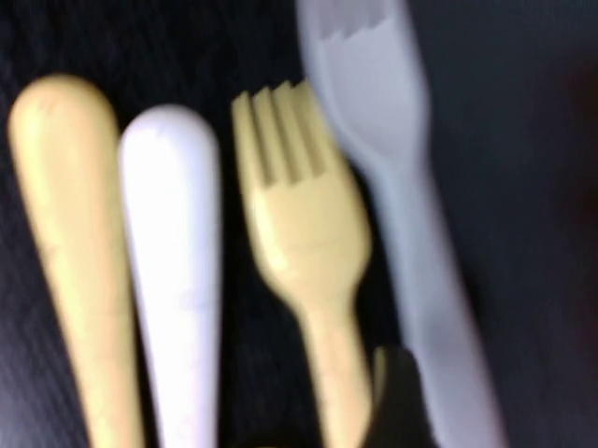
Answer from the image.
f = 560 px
* **point [490, 359] depth beyond point [277, 77] (inches):** 1
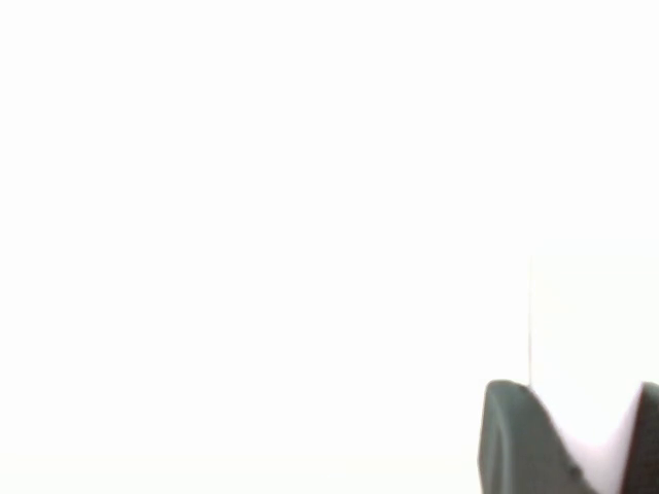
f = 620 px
* **point [517, 398] depth beyond point [568, 469] (inches):** 1
